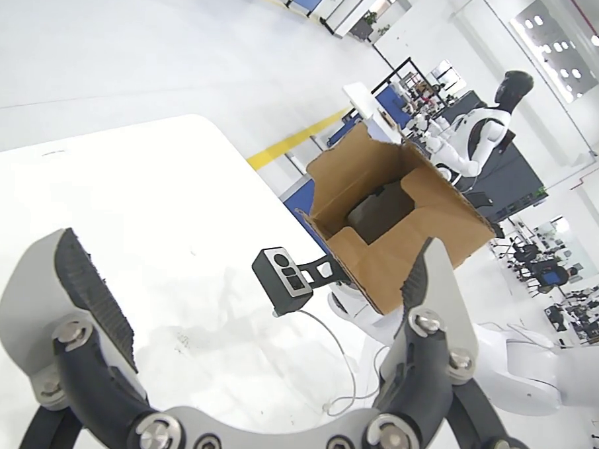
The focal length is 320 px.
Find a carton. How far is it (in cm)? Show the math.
Position in the image: (417, 207)
Edges: (334, 254), (437, 171)
Size in pixels = √((437 - 334)² + (254 - 171)²) = 132 px
Physical size ≈ 8.3 cm
Depth = focal length × physical size / size in pixels = 320 × 8.3 / 132 = 20.1 cm
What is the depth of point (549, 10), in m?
4.914
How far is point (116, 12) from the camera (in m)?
1.966
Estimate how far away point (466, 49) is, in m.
5.573
